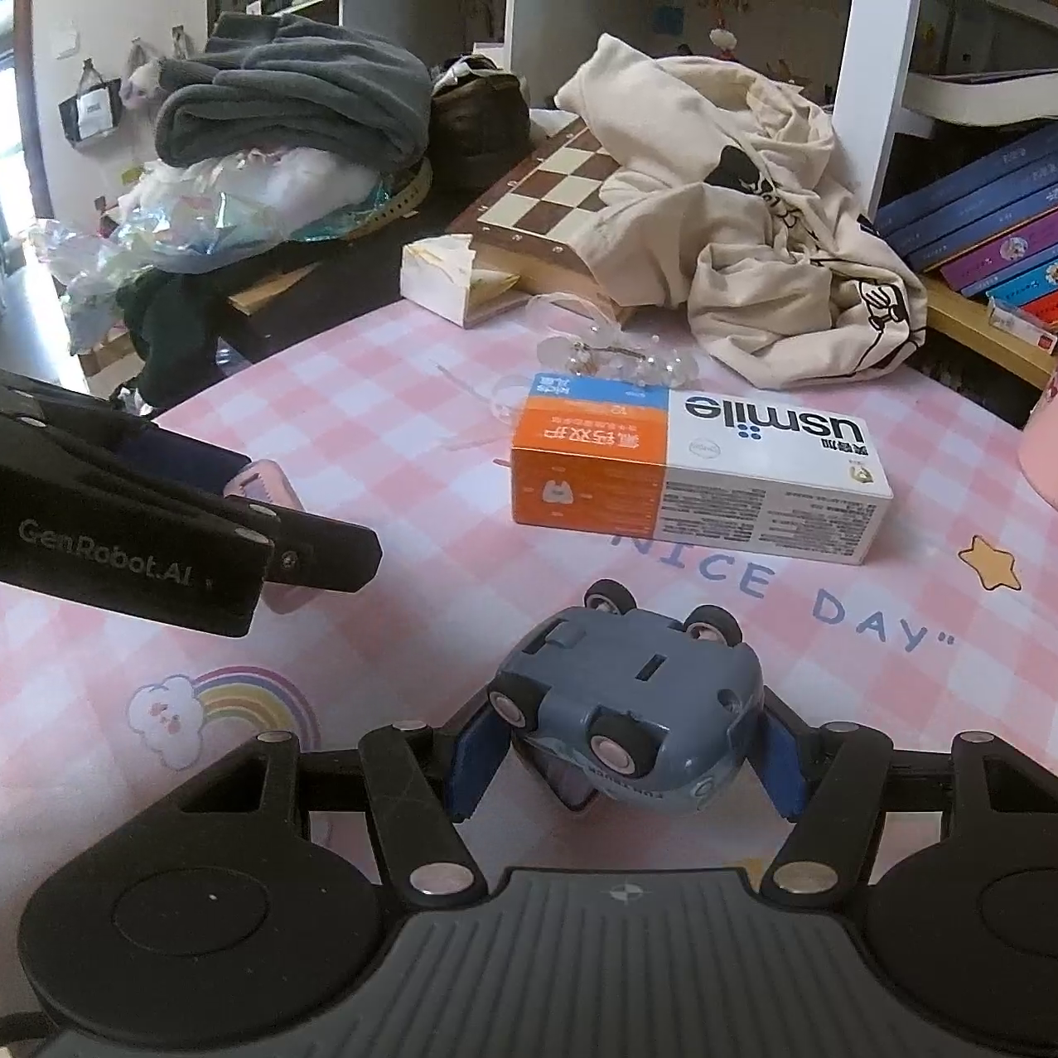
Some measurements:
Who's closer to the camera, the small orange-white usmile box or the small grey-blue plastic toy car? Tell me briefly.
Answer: It looks like the small grey-blue plastic toy car is nearer.
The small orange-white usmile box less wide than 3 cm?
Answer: no
